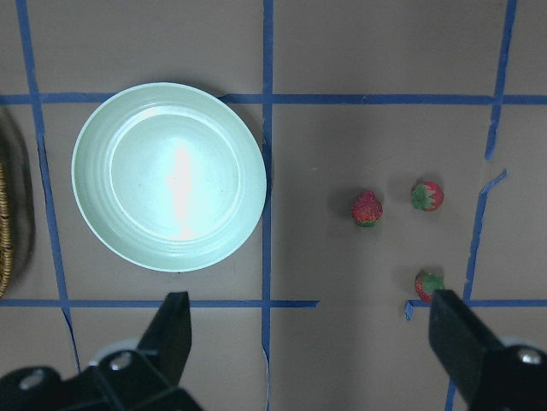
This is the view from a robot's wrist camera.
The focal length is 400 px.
<question>Of the mint-green plate at <169, 175> and the strawberry at <367, 210>, which is smaller once you account for perspective?
[a] the mint-green plate [b] the strawberry</question>
<answer>b</answer>
<question>Which direction, right or left, would a robot push the mint-green plate at <169, 175> to get it to the strawberry at <367, 210>?
[a] left [b] right</question>
<answer>b</answer>
